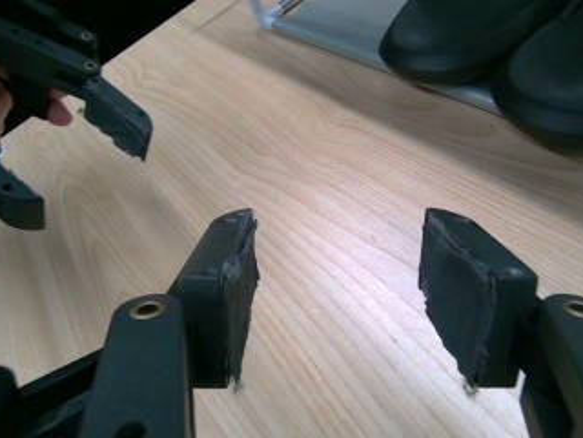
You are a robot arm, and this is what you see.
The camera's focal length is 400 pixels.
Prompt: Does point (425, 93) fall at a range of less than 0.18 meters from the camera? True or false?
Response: False

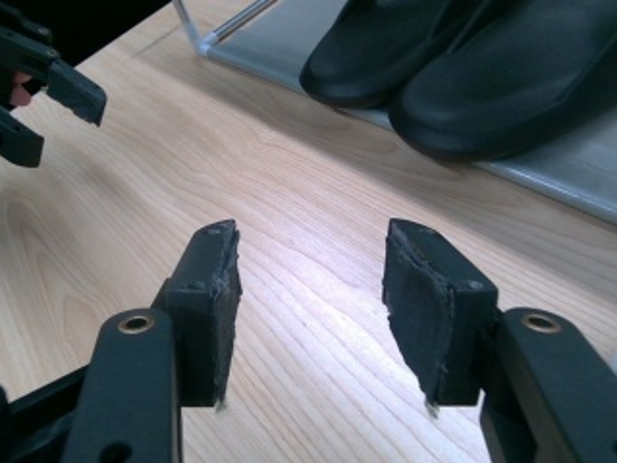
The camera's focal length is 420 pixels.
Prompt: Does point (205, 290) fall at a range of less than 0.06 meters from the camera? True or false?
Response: False

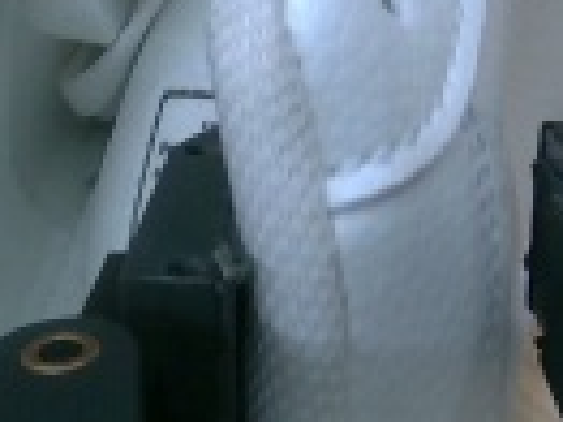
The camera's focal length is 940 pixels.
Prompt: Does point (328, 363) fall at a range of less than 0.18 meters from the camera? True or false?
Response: True

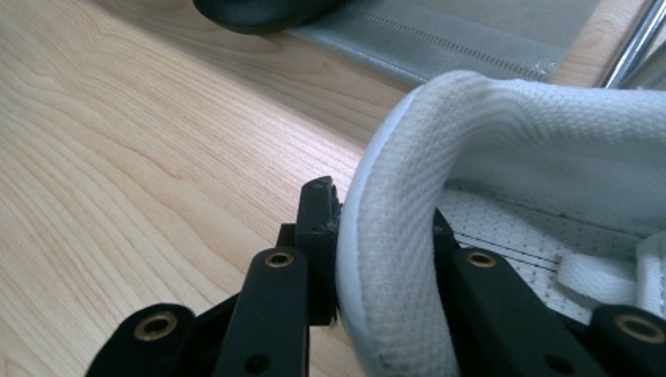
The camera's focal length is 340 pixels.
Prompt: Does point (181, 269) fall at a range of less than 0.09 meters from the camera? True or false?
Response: False

